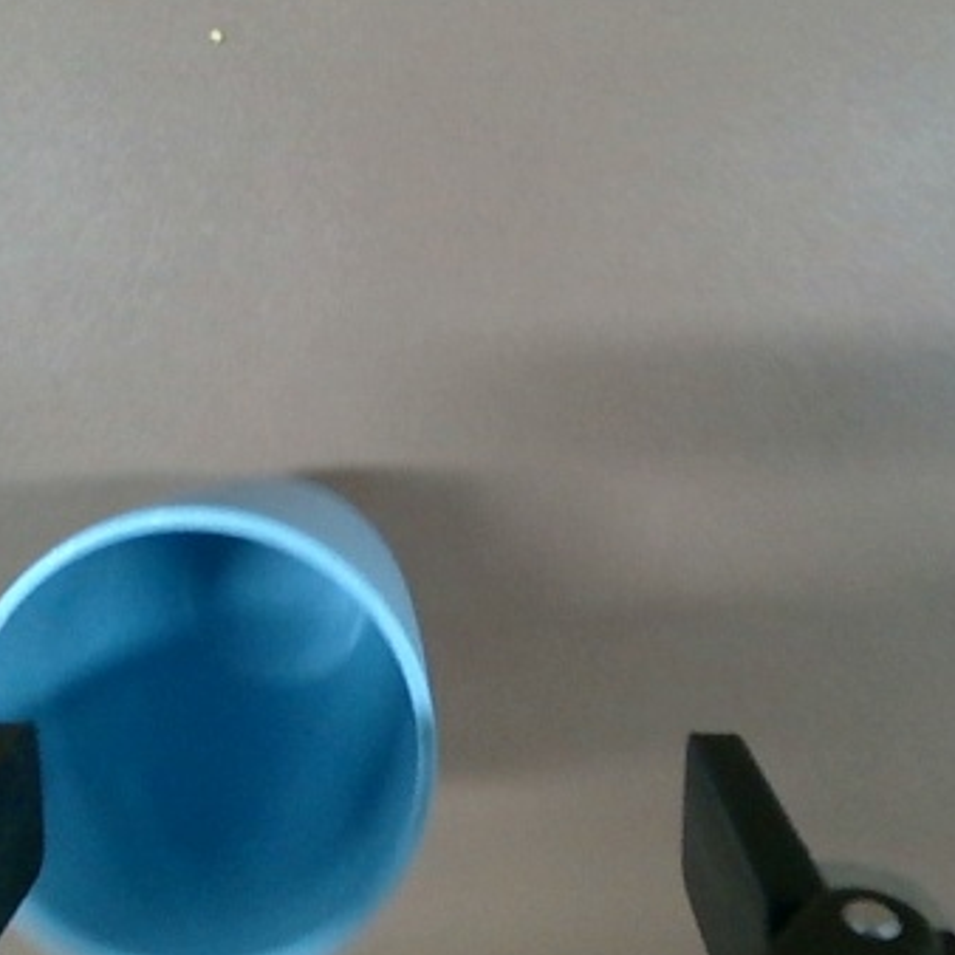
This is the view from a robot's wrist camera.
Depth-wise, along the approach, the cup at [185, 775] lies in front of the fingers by 63 millimetres.
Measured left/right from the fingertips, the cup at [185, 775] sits 42 millimetres to the left.
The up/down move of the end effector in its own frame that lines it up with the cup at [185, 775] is 26 millimetres down.
